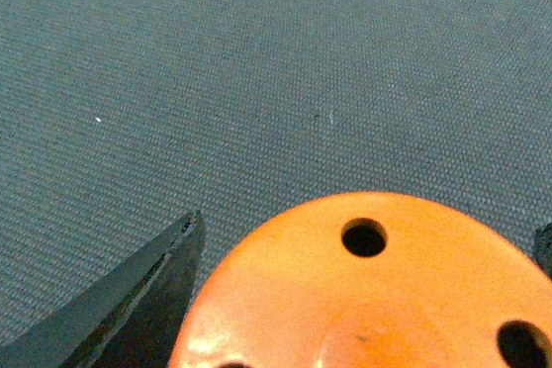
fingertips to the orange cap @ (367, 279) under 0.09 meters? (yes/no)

yes

